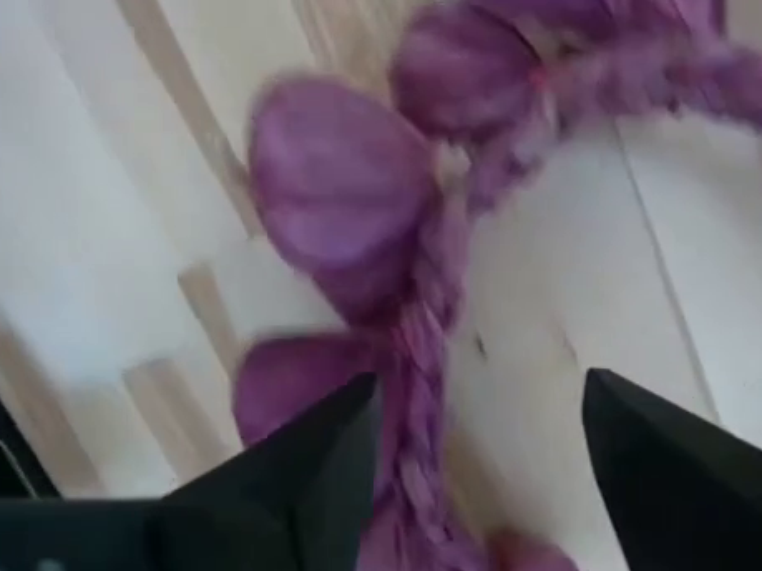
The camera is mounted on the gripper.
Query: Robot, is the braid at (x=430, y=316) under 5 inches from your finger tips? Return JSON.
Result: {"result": true}
